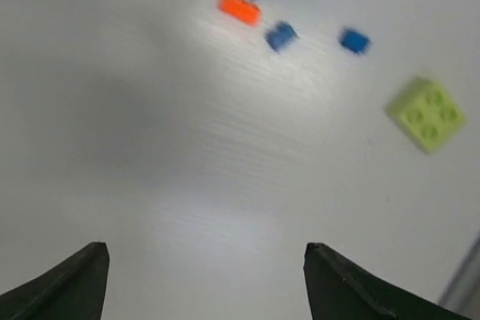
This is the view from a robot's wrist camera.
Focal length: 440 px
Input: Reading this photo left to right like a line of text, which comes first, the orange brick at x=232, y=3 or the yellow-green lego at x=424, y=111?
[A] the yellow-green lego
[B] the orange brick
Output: B
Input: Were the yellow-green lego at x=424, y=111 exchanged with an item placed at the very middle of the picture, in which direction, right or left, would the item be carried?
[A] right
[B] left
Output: A
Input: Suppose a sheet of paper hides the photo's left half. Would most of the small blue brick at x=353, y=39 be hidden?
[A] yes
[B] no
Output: B
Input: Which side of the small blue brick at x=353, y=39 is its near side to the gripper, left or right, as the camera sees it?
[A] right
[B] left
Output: B
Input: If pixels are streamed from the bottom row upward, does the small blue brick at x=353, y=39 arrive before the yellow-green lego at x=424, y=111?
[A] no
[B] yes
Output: A
